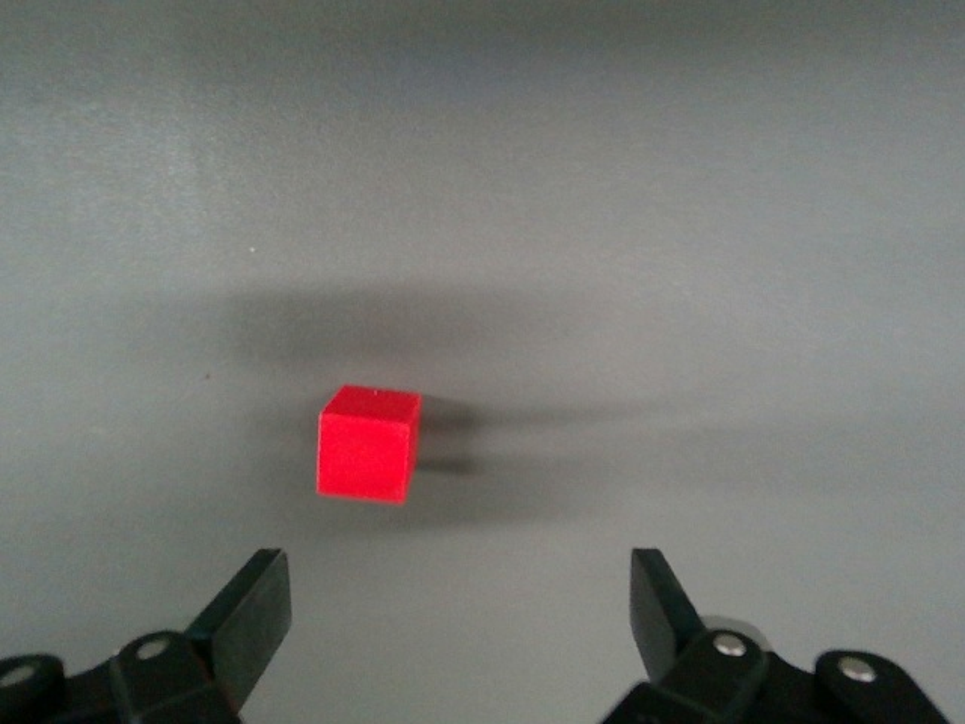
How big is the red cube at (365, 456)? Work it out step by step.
Actual size ≈ 4.5 cm
Opposite edges: (361, 498), (373, 388)
Apparent size = √((373 − 361)² + (498 − 388)²) = 111 px
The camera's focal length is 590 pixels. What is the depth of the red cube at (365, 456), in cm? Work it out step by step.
Depth = focal length × actual size / apparent size = 590 × 4.5 / 111 = 23.9 cm
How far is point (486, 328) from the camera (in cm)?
24.6
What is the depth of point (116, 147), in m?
0.226
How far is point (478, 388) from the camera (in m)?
0.253
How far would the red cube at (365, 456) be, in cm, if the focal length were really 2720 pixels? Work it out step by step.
Depth = focal length × actual size / apparent size = 2720 × 4.5 / 111 = 110.3 cm
